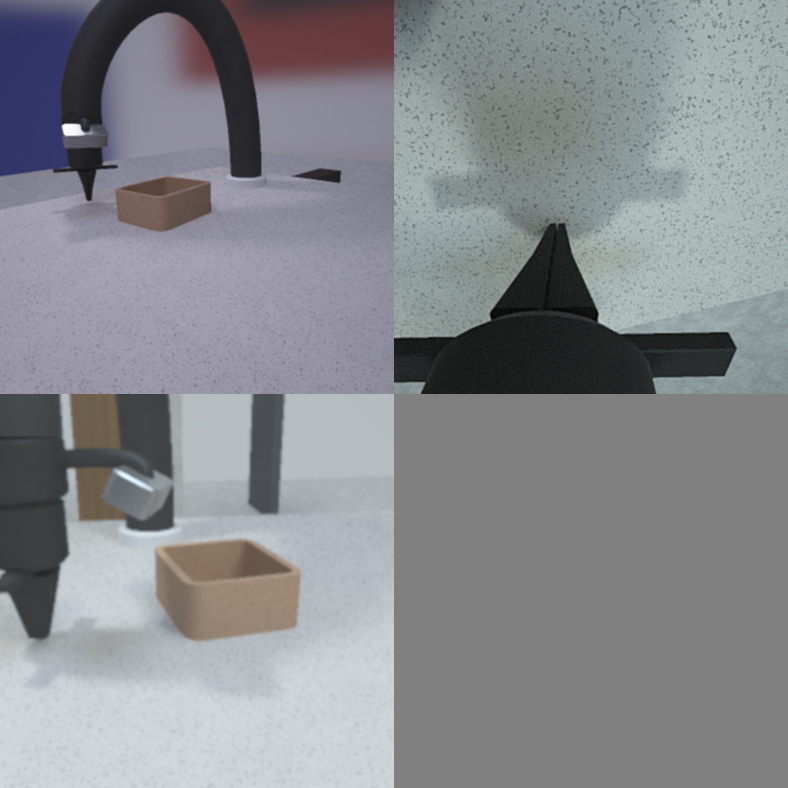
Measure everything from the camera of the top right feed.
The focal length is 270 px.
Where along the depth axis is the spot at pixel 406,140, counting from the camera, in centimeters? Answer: ~11.5 centimeters.
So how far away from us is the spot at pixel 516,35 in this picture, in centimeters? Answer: ~10.0 centimeters.
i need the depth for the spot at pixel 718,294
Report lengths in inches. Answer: ~7.1 inches.
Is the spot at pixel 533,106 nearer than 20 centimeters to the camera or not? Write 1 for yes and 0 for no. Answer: 1
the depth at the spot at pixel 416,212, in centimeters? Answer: ~13.3 centimeters.
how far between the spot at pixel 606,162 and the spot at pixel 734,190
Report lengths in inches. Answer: ~2.7 inches.
